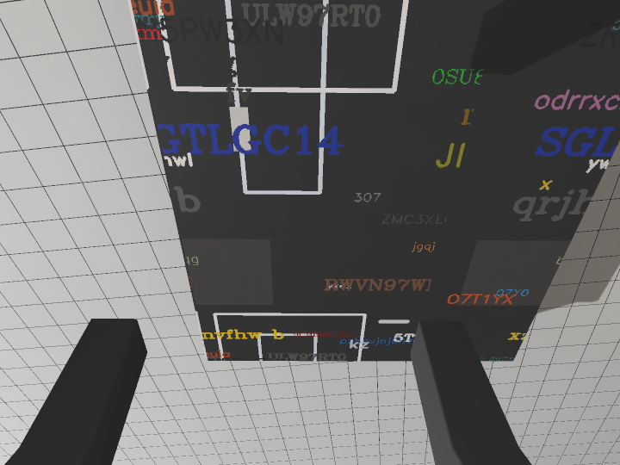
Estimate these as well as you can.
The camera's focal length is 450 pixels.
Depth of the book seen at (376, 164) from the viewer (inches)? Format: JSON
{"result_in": 4.6}

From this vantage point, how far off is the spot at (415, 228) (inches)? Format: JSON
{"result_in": 5.2}

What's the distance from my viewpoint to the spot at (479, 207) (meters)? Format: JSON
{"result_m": 0.127}

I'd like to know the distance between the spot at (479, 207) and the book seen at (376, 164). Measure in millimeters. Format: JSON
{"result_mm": 33}

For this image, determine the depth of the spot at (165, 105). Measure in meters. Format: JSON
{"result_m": 0.108}

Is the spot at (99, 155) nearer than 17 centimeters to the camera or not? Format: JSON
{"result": true}

